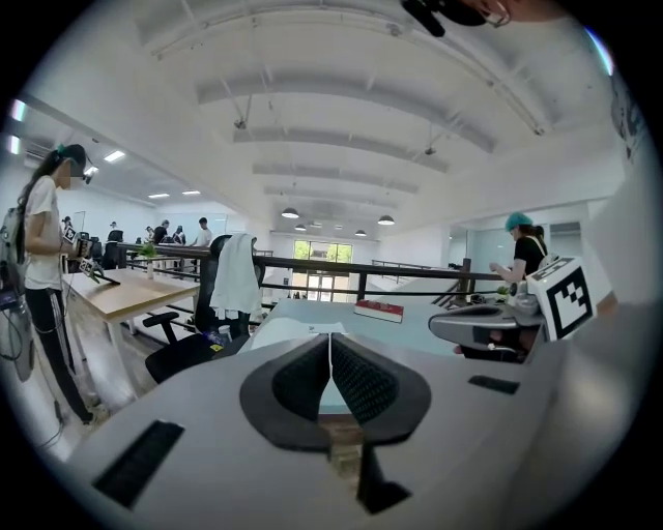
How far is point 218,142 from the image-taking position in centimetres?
251.7

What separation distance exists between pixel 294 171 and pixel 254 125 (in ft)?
6.406

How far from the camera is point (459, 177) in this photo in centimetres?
351.9

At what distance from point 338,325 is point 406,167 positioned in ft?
16.217

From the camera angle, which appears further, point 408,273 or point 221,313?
point 408,273

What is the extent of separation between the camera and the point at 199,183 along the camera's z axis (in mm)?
2393

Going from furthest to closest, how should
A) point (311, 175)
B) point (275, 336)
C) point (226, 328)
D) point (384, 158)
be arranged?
point (311, 175) → point (384, 158) → point (226, 328) → point (275, 336)

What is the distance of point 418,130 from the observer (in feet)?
8.227

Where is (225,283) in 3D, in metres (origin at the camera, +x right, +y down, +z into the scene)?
(-0.647, 0.135, 0.846)

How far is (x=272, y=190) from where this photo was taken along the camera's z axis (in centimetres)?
537.0

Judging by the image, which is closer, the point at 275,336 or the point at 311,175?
the point at 275,336

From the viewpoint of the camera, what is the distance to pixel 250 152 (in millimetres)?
3509

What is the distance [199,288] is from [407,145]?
468.4 centimetres

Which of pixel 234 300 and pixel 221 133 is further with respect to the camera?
pixel 221 133

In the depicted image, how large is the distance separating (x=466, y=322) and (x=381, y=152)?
4348 mm

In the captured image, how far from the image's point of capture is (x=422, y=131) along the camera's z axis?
2.509 metres

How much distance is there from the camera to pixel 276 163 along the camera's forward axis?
4.145 metres

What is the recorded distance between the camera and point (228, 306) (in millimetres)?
823

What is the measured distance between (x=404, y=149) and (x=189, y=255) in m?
4.732

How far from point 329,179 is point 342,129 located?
1919 millimetres

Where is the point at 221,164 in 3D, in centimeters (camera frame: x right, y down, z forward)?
(-258.0, -229.1, 286.9)

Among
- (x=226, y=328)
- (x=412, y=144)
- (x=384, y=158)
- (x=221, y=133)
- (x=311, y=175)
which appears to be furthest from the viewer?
(x=311, y=175)

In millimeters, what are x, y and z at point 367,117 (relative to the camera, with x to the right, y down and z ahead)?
(731, -2898, 2433)
